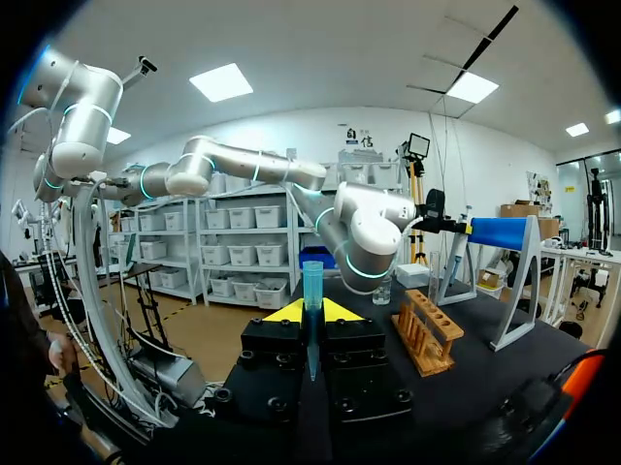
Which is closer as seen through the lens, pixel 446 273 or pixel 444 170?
pixel 446 273

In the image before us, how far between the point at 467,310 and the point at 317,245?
2214 mm

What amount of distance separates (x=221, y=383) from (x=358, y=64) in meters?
2.994

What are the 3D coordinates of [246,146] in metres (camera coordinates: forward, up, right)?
(2.654, 1.135, -0.965)

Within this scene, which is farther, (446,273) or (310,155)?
(310,155)

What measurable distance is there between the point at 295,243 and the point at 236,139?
6.045 ft

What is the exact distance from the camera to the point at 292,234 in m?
2.090

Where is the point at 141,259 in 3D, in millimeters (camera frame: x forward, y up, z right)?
(2299, -511, -2695)

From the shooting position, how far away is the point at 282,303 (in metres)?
2.069

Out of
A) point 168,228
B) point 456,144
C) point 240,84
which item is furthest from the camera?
point 456,144

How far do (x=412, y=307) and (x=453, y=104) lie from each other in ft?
10.092

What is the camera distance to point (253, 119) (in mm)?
2644

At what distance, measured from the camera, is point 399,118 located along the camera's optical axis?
2.480 metres

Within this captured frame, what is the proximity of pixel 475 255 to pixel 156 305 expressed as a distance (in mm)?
3839

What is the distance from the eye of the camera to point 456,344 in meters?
0.306

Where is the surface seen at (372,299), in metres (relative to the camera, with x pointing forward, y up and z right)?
(0.649, -0.251, 0.196)

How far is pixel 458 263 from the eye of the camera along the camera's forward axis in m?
0.458

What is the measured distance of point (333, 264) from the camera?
1.981 meters

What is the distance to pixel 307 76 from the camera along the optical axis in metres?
1.848

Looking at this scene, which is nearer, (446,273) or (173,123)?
(446,273)

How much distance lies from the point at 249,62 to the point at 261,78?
12.85 inches

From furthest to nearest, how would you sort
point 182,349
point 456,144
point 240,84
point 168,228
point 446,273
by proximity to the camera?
point 456,144, point 168,228, point 240,84, point 182,349, point 446,273

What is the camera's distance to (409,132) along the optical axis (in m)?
2.475
